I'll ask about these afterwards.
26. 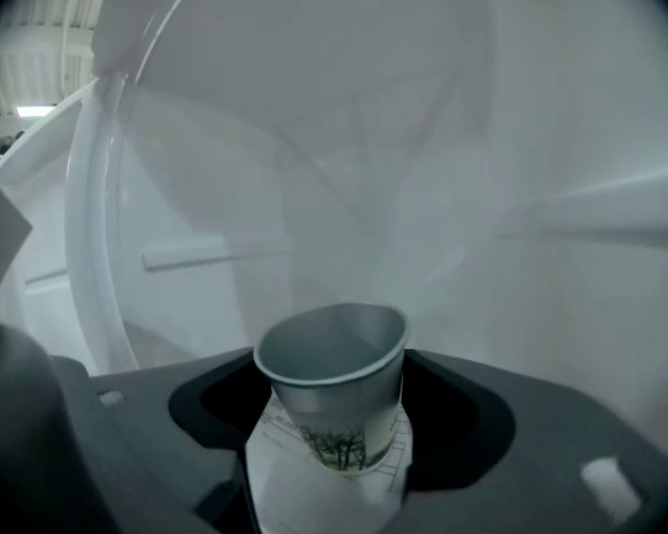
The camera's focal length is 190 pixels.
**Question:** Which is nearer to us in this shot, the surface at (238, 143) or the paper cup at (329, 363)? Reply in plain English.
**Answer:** The paper cup at (329, 363) is in front.

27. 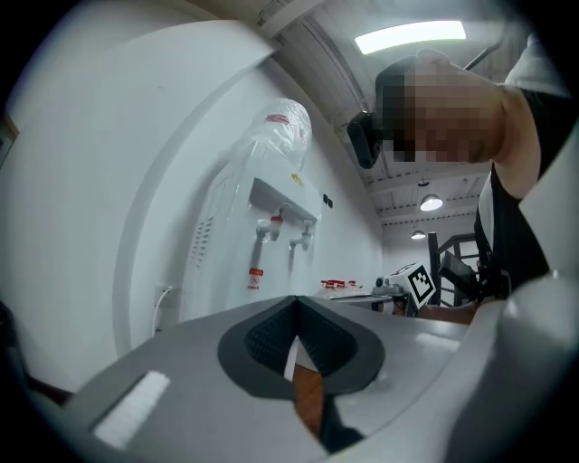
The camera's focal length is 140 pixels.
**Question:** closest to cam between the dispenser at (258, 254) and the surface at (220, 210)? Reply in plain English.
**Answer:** the surface at (220, 210)

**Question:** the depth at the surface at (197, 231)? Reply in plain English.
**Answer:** That's 34.3cm.

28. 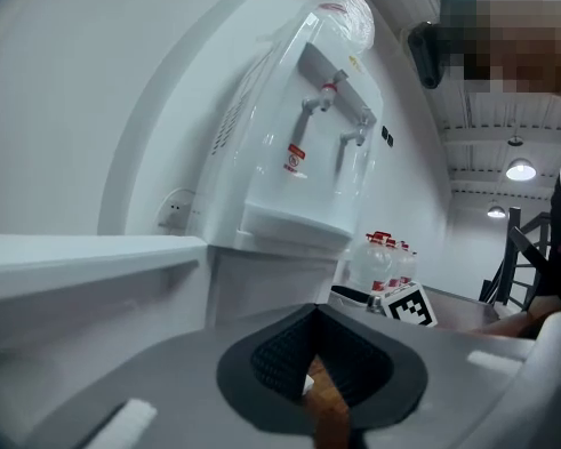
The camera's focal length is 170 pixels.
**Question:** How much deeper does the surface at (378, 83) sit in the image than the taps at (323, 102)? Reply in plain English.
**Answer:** Roughly 83.2cm farther from the camera.

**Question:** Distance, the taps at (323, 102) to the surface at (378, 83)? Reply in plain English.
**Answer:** Just about 151.6cm.

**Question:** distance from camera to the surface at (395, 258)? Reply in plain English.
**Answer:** Close to 101.7cm.

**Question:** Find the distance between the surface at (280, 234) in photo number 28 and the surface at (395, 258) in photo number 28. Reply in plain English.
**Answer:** I'd say 114.4cm.

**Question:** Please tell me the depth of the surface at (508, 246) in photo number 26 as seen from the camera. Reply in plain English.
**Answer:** 11.4cm, roughly.

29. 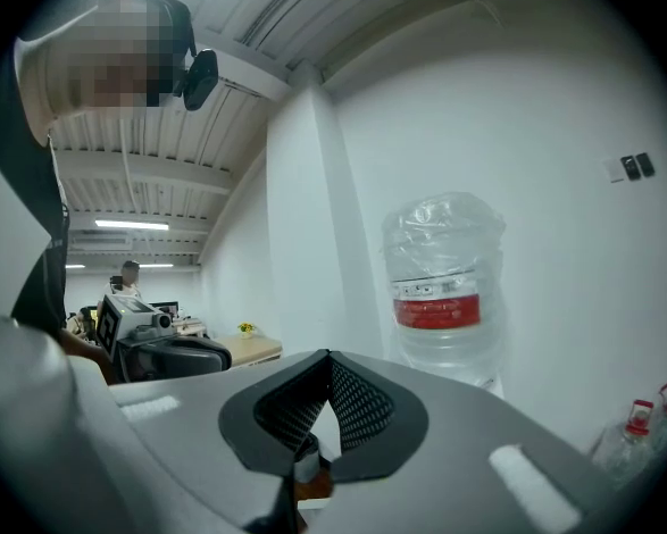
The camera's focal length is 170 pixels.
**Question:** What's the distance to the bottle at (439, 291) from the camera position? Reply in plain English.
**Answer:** Its depth is about 29.0cm.

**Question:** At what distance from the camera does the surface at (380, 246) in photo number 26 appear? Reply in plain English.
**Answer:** 16.2cm, roughly.

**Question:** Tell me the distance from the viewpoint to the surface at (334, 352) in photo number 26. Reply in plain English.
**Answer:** Roughly 10.7cm from the viewpoint.

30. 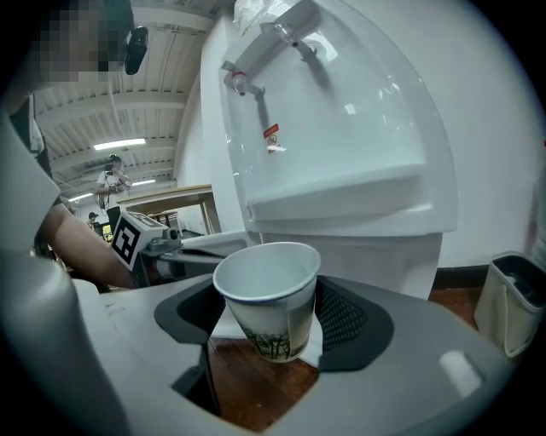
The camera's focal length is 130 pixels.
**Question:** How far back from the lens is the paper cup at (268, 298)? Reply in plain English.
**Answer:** The depth is 5.4cm.

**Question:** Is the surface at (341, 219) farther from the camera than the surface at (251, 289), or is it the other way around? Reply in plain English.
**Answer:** I'd go with the surface at (341, 219).

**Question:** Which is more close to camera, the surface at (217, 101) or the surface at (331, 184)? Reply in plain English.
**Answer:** The surface at (331, 184).

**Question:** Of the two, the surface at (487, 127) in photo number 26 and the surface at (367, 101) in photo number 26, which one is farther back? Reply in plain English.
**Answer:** The surface at (367, 101) in photo number 26 is further away.

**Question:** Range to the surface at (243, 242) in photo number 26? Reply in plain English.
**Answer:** The camera is 17.2cm from the surface at (243, 242) in photo number 26.

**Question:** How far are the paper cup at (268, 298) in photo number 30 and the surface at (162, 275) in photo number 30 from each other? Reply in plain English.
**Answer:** That's roughly 18.3cm.

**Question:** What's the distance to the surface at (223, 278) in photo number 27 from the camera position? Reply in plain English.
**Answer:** 19.7cm.

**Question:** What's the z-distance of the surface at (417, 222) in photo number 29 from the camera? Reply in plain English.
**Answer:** That's 32.1cm.

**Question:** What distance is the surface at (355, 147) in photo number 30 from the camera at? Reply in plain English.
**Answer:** Somewhere near 12.1cm.

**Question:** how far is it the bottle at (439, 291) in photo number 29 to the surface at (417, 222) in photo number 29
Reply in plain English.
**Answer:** Straight line: 14.3cm.

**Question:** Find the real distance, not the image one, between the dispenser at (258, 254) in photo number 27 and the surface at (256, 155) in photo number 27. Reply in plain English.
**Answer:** Roughly 21.5cm.

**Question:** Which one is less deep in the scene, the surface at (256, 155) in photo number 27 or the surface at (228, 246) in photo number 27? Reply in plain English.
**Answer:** The surface at (228, 246) in photo number 27 is the nearer one.

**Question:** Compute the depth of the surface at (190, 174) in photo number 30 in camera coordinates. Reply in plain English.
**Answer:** The depth is 219.4cm.

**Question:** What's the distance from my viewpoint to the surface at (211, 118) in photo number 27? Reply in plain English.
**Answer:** About 55.9cm from the camera.

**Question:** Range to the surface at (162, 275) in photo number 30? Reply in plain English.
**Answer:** I'd estimate 13.9cm.

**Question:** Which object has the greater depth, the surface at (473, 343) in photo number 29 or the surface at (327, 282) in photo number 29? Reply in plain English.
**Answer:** Looks like the surface at (327, 282) in photo number 29.

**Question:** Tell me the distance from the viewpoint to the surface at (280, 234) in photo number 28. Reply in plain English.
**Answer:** I'd say 23.0cm.

